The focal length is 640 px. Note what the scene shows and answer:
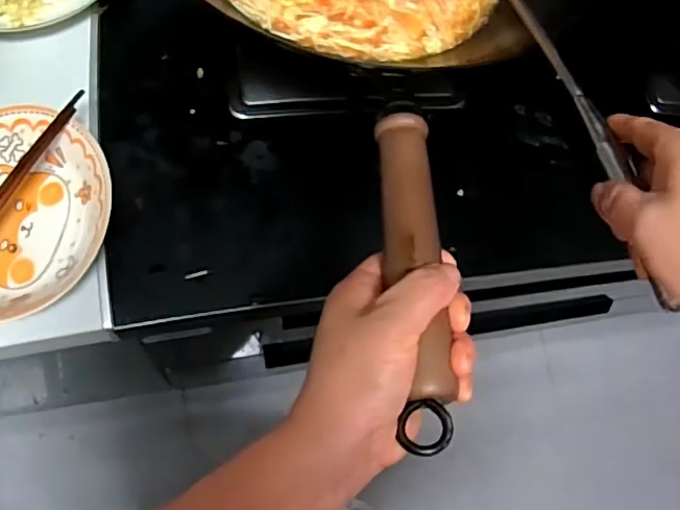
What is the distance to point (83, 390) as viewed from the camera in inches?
42.20

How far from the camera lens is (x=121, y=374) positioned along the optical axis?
101.4 centimetres

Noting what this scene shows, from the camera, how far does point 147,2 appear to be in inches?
22.19

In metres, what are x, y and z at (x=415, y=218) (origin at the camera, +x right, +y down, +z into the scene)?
(0.037, -0.018, 0.319)

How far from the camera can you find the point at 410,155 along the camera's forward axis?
33.6 centimetres

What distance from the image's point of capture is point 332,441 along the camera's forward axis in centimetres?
26.7

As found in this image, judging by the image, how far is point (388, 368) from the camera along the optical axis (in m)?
0.273

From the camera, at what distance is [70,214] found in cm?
48.1

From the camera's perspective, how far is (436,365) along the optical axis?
0.944 ft

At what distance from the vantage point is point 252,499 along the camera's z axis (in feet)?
0.855
